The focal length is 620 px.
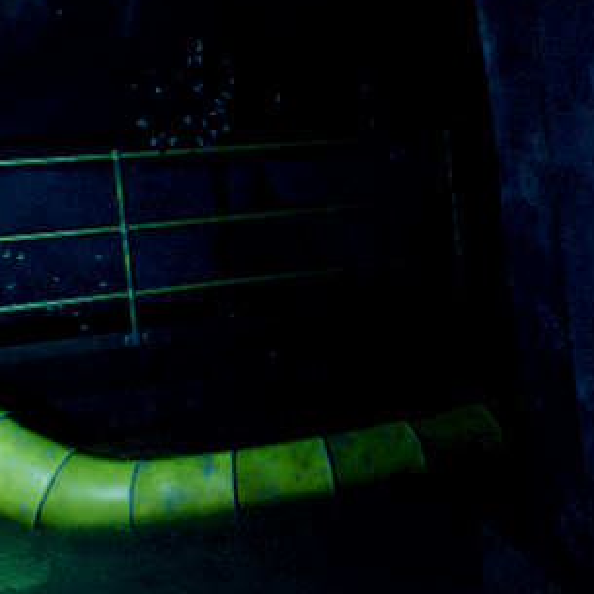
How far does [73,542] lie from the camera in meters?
3.52

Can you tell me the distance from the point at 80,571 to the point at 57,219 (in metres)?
3.31

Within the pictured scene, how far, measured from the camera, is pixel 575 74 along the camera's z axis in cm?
115

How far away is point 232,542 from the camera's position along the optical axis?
10.7ft

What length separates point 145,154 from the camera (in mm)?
4335

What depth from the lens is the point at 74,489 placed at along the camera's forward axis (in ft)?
10.5

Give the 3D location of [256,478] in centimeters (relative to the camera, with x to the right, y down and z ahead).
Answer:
(-19, 89, 319)

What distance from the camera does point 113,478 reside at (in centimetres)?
325

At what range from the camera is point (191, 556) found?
3190mm

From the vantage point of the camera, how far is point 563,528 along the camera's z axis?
1.44 m

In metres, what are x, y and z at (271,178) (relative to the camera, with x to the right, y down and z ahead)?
(-0.23, -1.16, 5.93)

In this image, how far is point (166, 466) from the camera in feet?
10.7

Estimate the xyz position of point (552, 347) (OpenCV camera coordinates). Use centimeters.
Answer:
(57, 11, 137)
